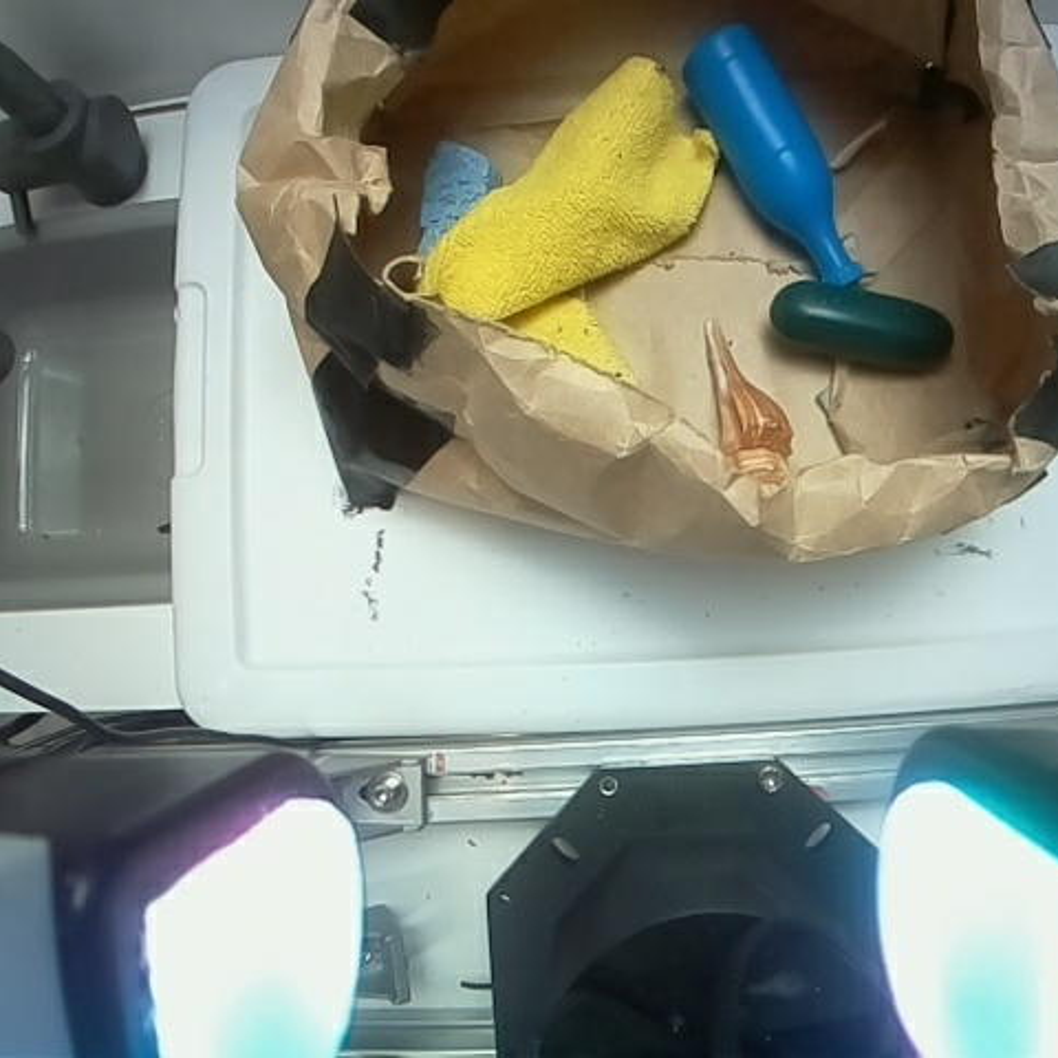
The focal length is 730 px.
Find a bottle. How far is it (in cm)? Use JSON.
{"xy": [774, 139], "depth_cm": 26.5}
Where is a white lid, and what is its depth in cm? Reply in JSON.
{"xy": [677, 642], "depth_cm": 28.4}
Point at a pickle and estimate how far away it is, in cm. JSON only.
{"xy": [862, 327], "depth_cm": 26.8}
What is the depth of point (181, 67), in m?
0.32
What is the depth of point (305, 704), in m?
0.28
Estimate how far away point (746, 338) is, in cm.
29.2
